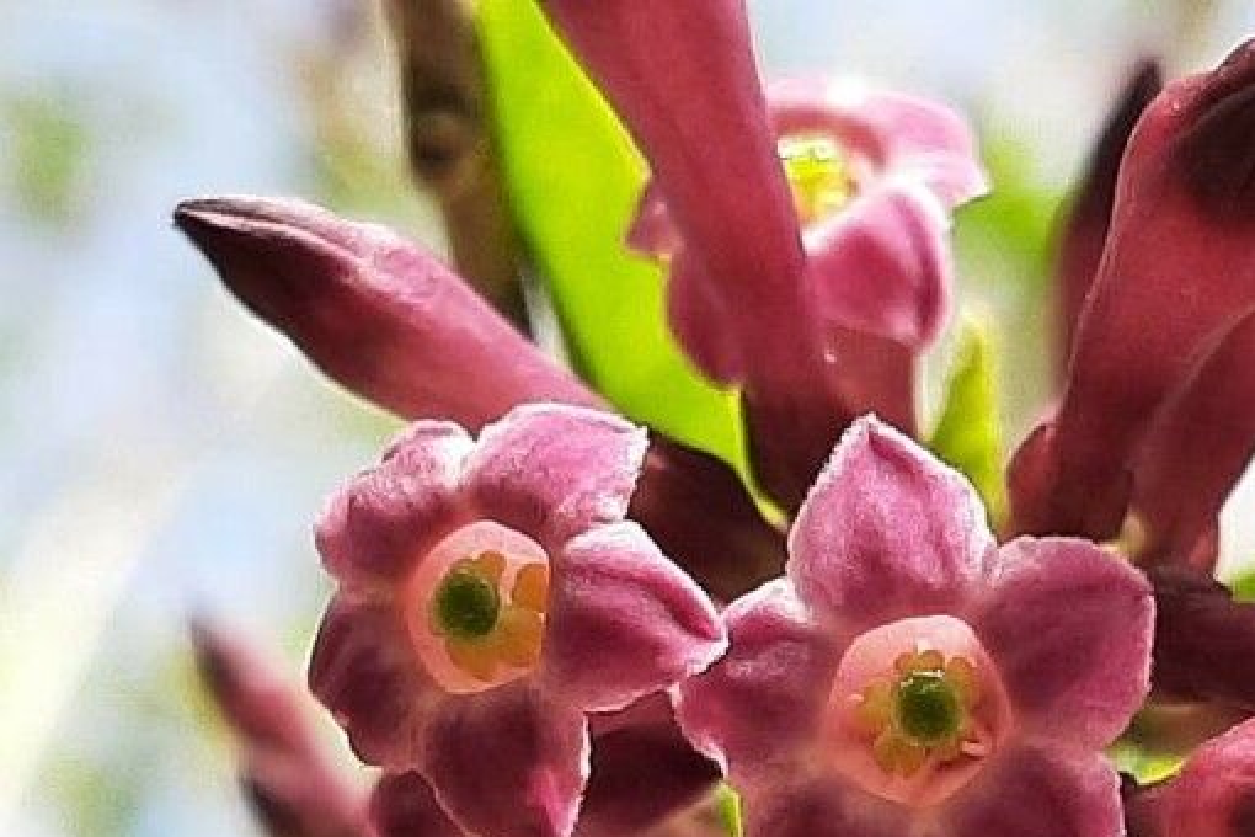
The estimated depth of the pink five-petaled flower seen at x=924, y=705 from the camera is 10.8 cm.
